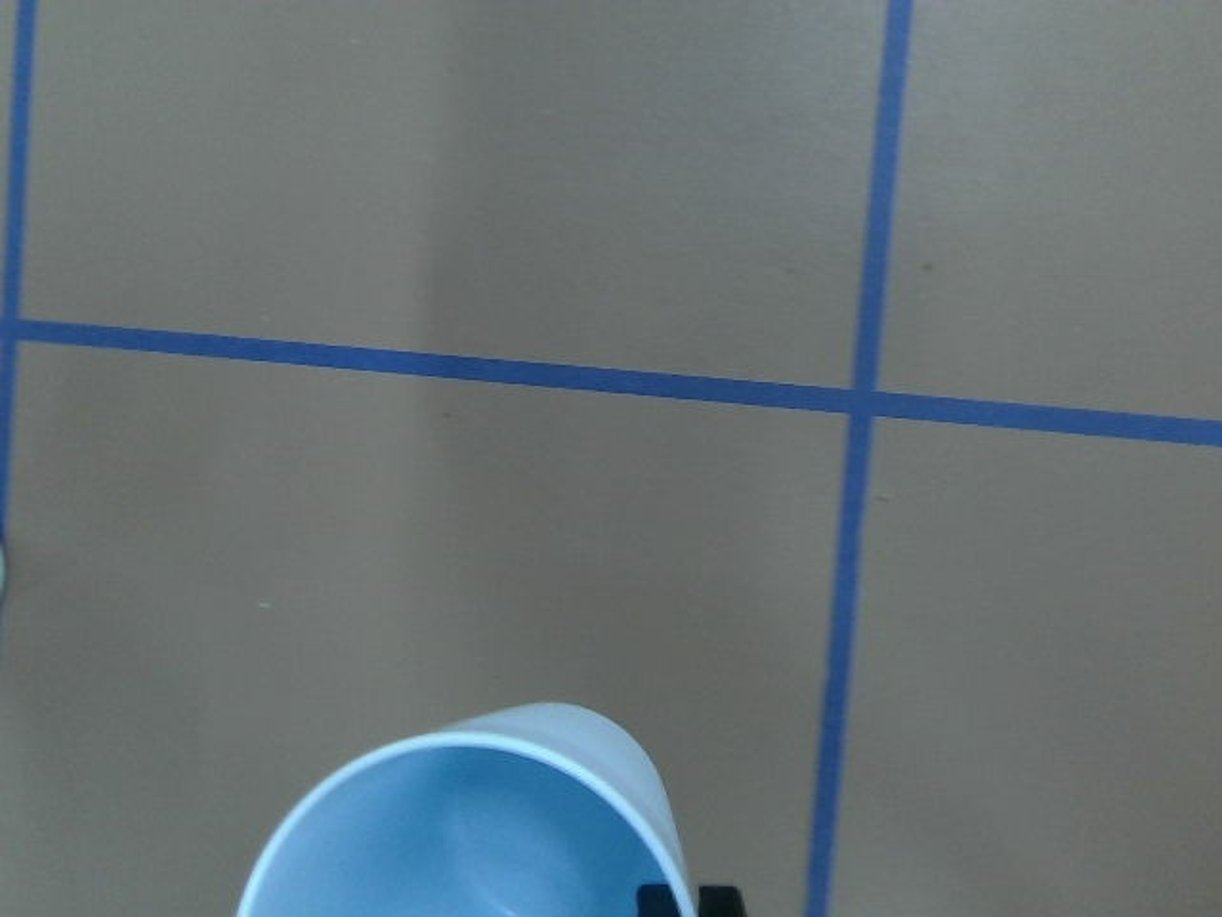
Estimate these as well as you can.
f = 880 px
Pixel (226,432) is 0 centimeters above the table.
